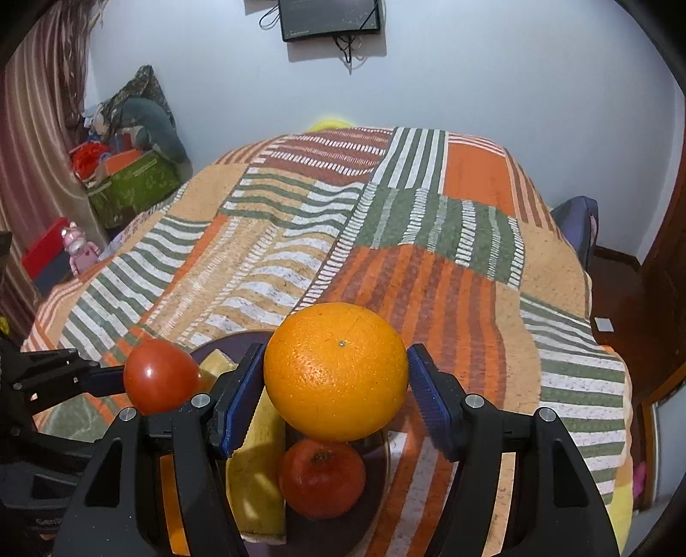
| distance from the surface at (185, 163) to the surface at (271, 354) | 1.65 meters |
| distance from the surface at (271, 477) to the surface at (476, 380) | 0.15 meters |
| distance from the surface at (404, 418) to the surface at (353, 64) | 1.19 meters |
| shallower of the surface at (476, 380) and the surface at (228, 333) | The surface at (476, 380) |
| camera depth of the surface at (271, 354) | 0.10 meters |
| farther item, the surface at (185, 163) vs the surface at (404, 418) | The surface at (185, 163) |
